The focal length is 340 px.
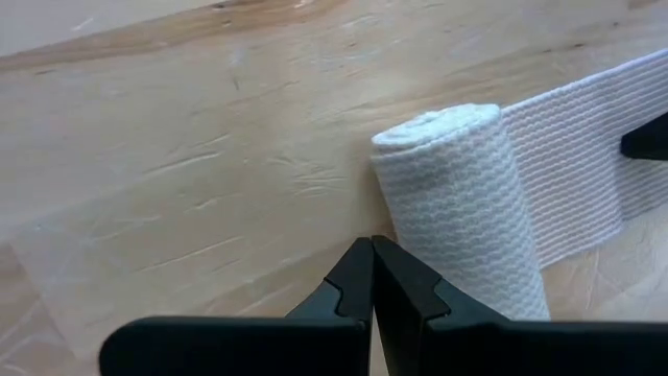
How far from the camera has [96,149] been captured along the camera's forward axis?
9.8cm

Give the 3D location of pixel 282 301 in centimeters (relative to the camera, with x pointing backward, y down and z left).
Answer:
(-12.0, 3.9, 1.9)

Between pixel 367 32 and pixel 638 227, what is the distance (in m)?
0.168

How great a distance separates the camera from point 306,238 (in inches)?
4.73

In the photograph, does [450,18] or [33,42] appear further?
[450,18]

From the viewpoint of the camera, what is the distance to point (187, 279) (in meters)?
0.110

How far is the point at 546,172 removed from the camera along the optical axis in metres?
0.148

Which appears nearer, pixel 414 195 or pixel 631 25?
pixel 414 195

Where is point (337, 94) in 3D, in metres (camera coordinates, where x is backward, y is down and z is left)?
(-0.117, -0.034, 0.000)

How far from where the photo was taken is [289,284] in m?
0.120

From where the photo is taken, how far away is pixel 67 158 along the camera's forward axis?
0.317ft

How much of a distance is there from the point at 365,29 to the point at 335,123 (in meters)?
0.034

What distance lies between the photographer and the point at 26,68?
0.092m

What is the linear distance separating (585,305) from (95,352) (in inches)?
8.17

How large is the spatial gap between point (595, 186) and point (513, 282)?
0.074 m

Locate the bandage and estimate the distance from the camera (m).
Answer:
(470, 214), 0.117 m

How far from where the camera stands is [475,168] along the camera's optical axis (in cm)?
11.4

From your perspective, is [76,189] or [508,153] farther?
[508,153]
